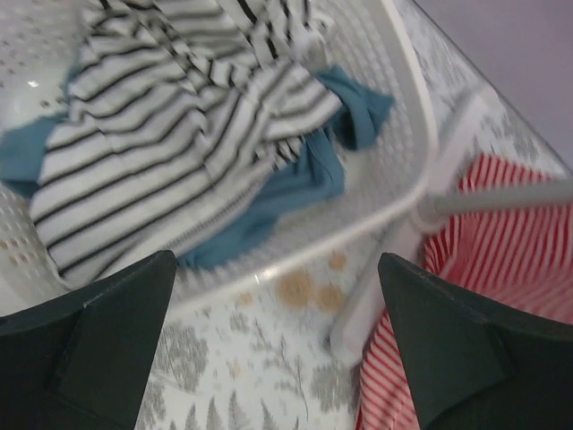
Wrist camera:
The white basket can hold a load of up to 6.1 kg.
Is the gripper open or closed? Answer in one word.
Open
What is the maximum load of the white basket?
The white basket can hold up to 6.1 kg.
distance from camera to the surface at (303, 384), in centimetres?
The surface at (303, 384) is at a depth of 34.5 centimetres.
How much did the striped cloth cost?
I can't tell its price from the photo.
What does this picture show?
A dark two-fingered gripper is above a white basket holding a black-and-white striped cloth and a blue cloth, with red striped fabric and a pale bar-like object to the right, on a floral-patterned surface.
